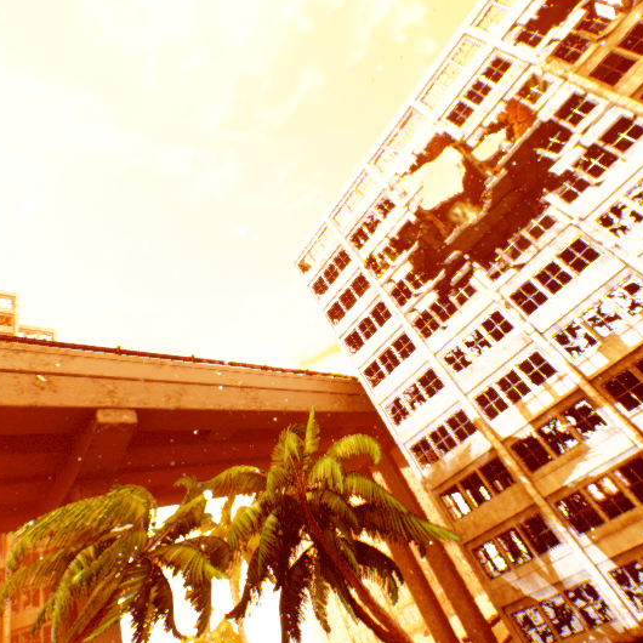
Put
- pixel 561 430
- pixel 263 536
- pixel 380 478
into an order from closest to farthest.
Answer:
pixel 263 536 → pixel 561 430 → pixel 380 478

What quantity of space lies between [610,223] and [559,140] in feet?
20.0

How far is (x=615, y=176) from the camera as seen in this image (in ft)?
61.1

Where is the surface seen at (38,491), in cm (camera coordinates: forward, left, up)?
(1935, 1451, -877)

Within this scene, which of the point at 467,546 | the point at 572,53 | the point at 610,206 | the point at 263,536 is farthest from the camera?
the point at 572,53

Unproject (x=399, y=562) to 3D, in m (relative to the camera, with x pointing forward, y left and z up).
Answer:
(31.25, -6.45, -19.92)

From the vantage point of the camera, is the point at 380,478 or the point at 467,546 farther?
the point at 380,478

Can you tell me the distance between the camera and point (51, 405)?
1552 centimetres

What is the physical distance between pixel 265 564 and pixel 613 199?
70.9 feet

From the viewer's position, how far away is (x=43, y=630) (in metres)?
29.8

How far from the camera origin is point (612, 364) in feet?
56.8

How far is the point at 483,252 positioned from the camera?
2959cm

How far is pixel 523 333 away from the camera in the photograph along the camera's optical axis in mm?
20092

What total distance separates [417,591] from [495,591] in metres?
13.7

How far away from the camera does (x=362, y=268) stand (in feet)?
93.3

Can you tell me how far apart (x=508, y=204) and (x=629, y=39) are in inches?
366

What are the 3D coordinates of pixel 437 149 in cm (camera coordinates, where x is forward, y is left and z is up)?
(2836, -826, 1216)

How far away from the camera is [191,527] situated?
1095cm

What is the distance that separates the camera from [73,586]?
27.6ft

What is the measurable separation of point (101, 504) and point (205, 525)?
59.7 ft

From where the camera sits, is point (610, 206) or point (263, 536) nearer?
point (263, 536)

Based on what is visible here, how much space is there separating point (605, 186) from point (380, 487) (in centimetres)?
1747

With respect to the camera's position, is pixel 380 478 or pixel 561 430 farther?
pixel 380 478
